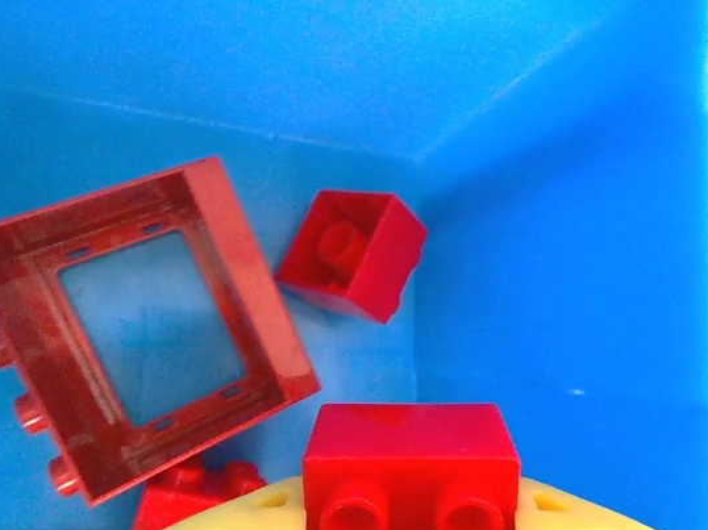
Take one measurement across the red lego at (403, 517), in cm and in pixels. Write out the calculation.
Physical span ≈ 2.9 cm
Edges: (307, 517), (513, 517)
Span in the image = 513 - 307 = 206 px
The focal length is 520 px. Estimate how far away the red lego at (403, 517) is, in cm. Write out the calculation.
Depth = focal length × physical span / span in the image = 520 × 2.9 / 206 = 7.3 cm
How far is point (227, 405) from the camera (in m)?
0.147
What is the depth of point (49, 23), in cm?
11.8
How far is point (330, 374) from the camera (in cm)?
16.5
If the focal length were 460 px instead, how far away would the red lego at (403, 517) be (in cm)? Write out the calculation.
Depth = focal length × physical span / span in the image = 460 × 2.9 / 206 = 6.5 cm
